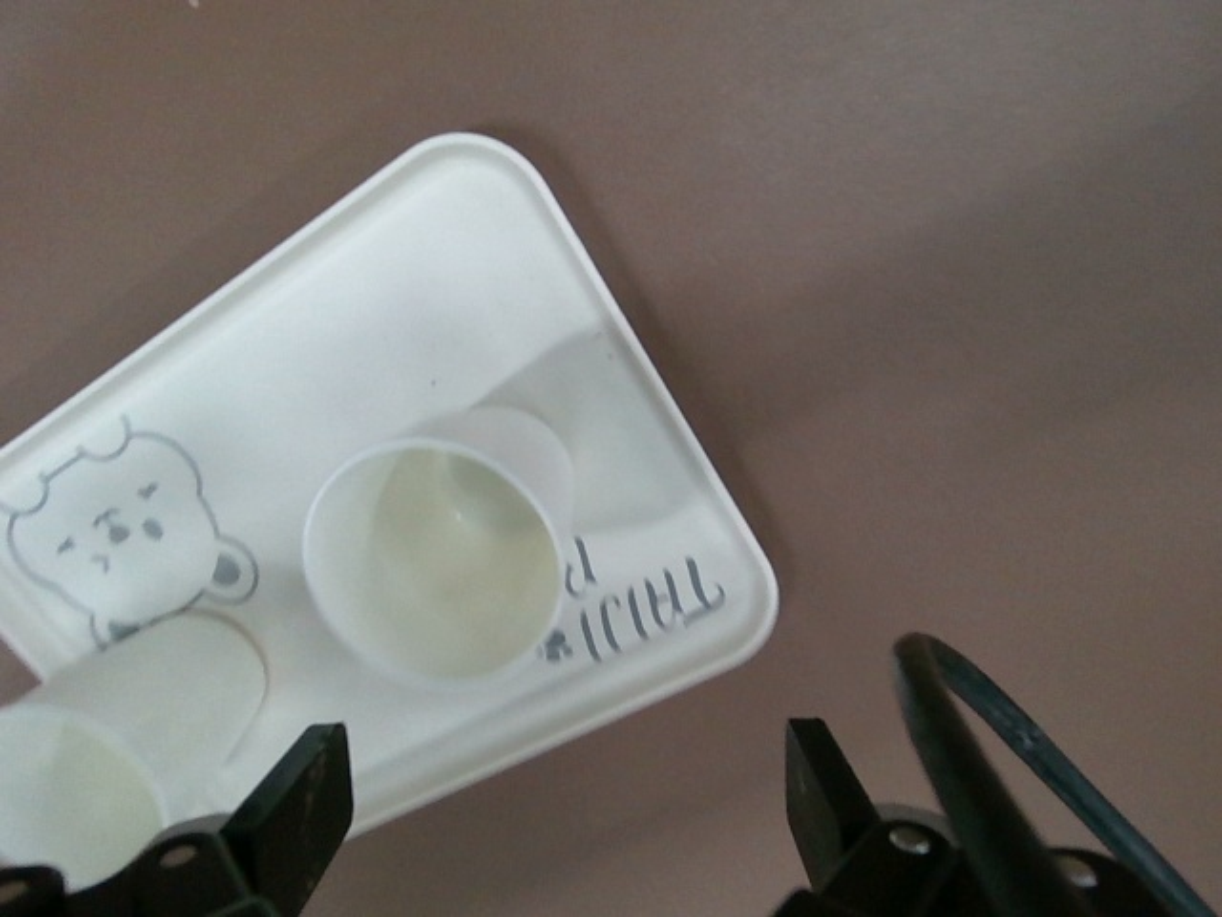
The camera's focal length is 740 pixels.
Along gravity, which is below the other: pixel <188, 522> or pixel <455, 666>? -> pixel <188, 522>
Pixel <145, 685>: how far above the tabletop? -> about 5.5 cm
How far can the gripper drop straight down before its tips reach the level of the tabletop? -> about 13.3 cm
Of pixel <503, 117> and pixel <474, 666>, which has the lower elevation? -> pixel <503, 117>
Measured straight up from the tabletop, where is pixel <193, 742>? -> about 6.0 cm
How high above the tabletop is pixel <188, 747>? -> about 6.4 cm
